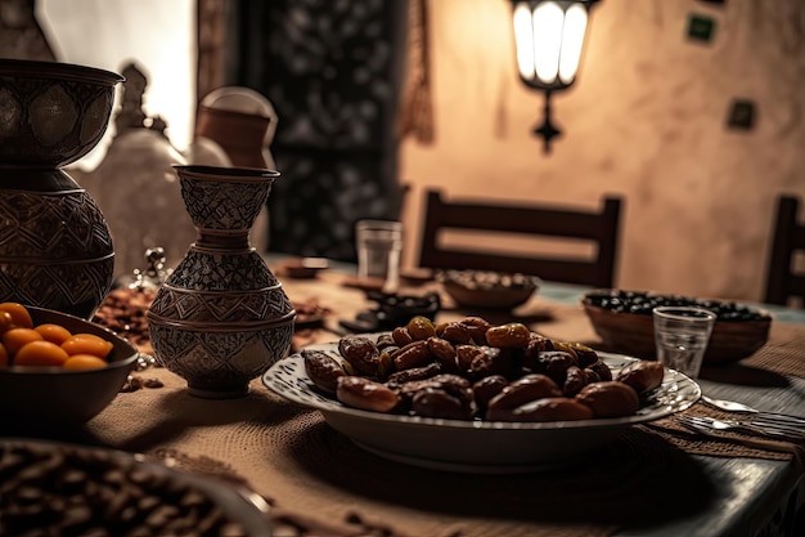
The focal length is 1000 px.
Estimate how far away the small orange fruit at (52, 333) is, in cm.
85.1
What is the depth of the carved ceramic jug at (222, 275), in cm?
96.8
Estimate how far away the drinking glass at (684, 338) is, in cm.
117.4
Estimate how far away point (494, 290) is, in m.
1.597
